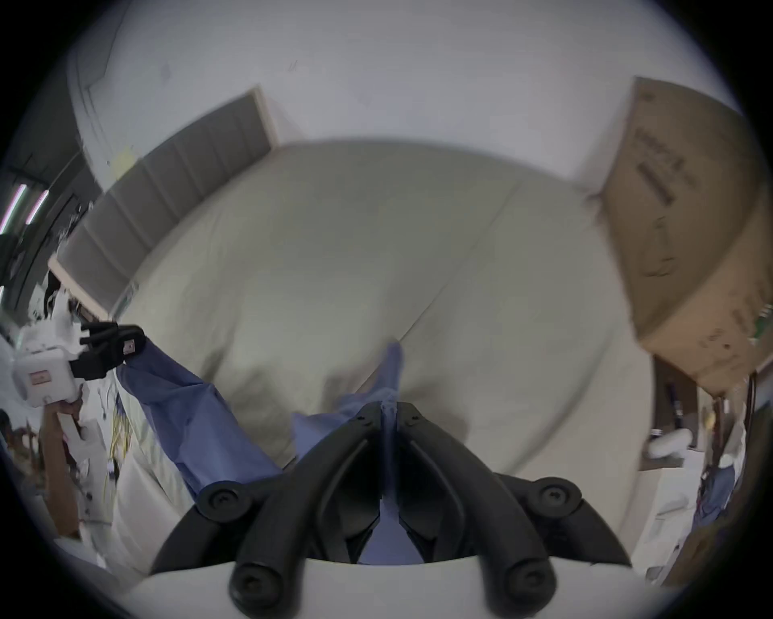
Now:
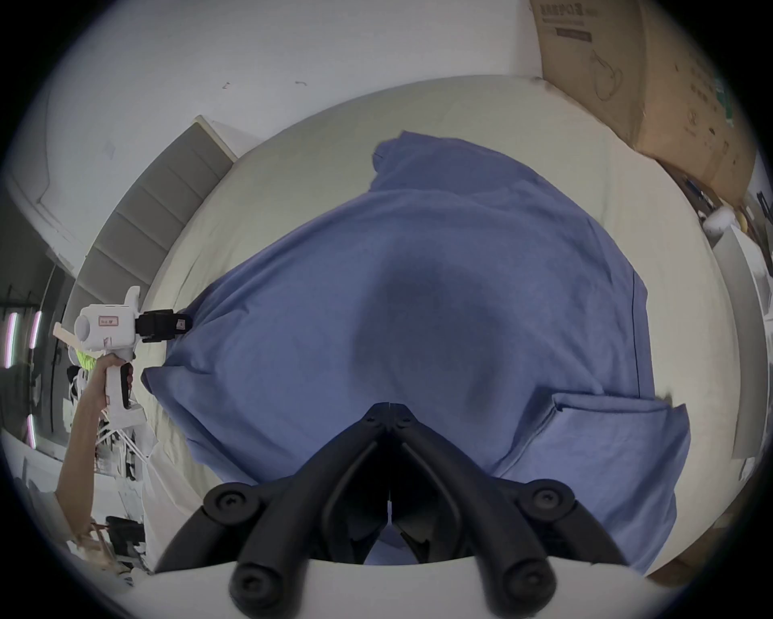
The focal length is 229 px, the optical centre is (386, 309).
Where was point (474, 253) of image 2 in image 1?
hidden
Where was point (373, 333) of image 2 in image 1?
hidden
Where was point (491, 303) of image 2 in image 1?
hidden
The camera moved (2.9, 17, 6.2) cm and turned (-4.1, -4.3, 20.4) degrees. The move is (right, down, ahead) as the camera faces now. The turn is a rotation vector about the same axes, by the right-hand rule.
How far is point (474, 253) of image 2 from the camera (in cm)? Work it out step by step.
Match in image 1: hidden, so can't triangulate
Depth ≈ 18.0 cm
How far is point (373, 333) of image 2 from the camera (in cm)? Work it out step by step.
Match in image 1: hidden, so can't triangulate
Depth ≈ 18.4 cm
